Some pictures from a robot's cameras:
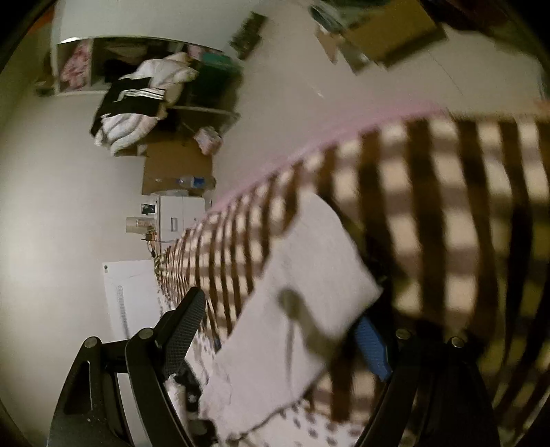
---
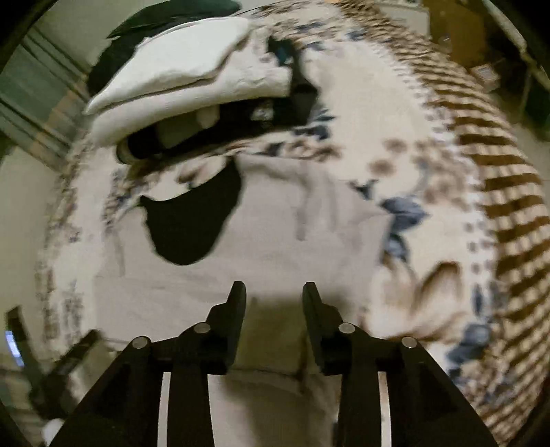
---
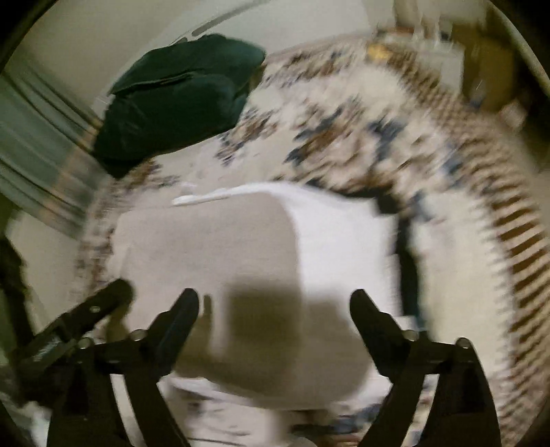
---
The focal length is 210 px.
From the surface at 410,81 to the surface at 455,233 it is 0.41 m.
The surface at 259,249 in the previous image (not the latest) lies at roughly 0.18 m from the camera.
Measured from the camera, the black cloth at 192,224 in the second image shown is 0.21 m away.
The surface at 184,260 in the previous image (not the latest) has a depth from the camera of 0.20 m.
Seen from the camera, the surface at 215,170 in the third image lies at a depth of 0.45 m.
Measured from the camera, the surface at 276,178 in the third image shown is 0.36 m away.
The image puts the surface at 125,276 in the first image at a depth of 1.29 m.
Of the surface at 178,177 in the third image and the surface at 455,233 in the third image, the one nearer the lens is the surface at 455,233 in the third image.
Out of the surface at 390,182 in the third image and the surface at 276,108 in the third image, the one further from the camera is the surface at 276,108 in the third image.
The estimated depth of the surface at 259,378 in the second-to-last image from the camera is 0.14 m.
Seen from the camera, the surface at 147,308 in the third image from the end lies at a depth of 1.32 m.
